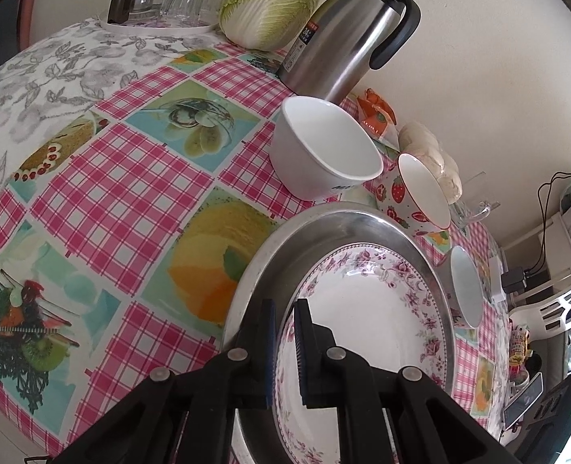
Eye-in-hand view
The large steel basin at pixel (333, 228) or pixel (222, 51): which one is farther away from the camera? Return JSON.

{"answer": "pixel (222, 51)"}

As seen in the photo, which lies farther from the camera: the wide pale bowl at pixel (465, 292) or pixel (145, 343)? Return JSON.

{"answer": "wide pale bowl at pixel (465, 292)"}

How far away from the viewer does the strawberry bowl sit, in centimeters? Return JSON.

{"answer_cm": 32.2}

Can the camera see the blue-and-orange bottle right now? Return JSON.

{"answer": false}

